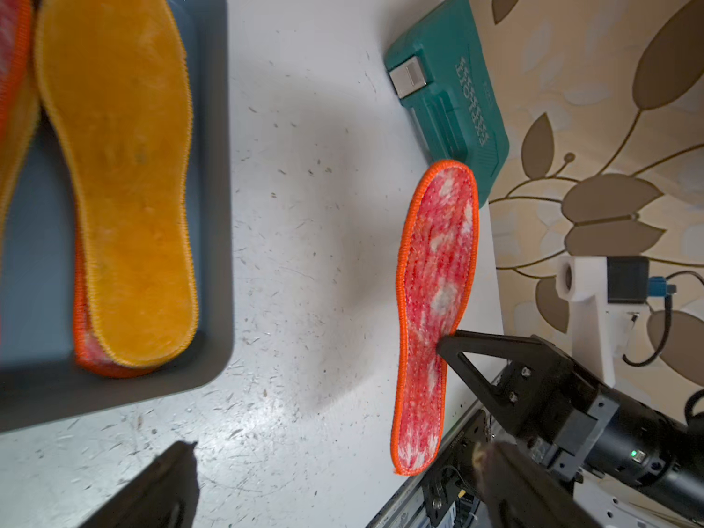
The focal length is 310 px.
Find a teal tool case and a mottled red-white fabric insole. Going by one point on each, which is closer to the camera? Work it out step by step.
Teal tool case: at (436, 65), depth ≈ 39.1 cm
Mottled red-white fabric insole: at (439, 244), depth ≈ 24.9 cm
Depths: 24.9 < 39.1
Closer: mottled red-white fabric insole
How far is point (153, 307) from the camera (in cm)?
20.5
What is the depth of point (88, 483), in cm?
19.3
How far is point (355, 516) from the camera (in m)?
0.344
